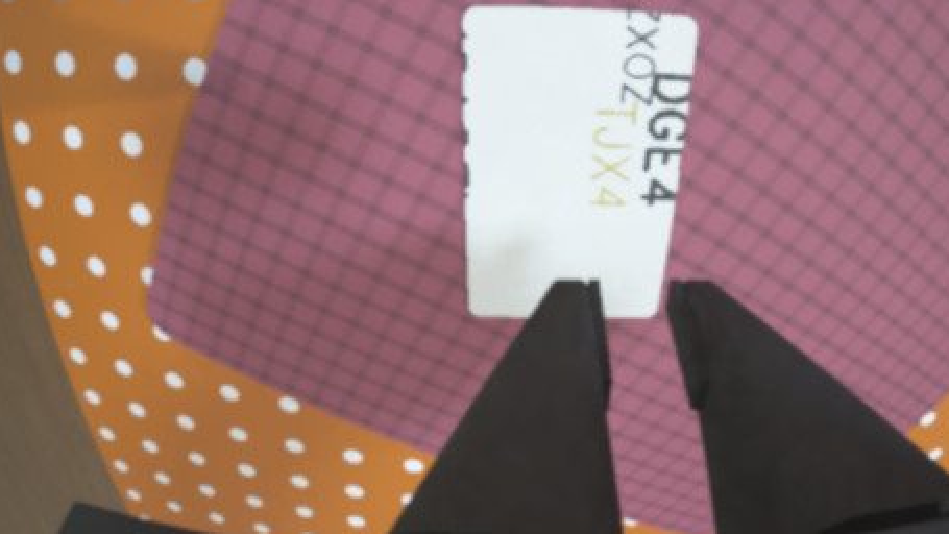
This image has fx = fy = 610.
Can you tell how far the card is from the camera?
Around 14.7 cm
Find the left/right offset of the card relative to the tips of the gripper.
0.7 cm to the left
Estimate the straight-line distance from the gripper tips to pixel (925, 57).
Around 11.4 cm
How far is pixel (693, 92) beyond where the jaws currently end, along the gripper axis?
Around 6.2 cm
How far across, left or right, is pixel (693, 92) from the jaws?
2.2 cm to the right
